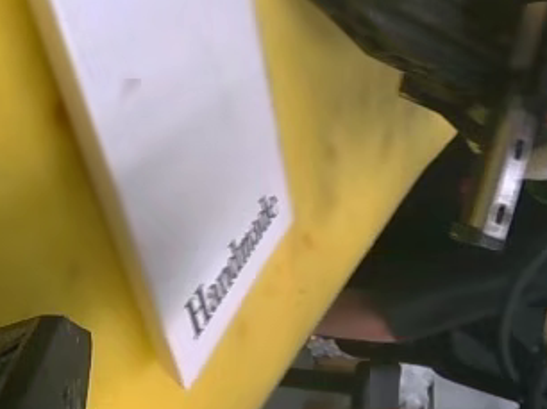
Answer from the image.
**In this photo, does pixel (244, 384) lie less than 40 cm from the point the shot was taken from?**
Yes.

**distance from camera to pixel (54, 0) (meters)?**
About 0.100 m.

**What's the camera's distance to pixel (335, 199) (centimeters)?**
About 24.1 cm.

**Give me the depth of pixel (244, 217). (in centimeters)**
About 16.2 cm.

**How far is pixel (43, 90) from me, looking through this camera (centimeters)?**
About 10.6 cm.

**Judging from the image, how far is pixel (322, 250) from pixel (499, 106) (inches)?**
About 2.7 in.

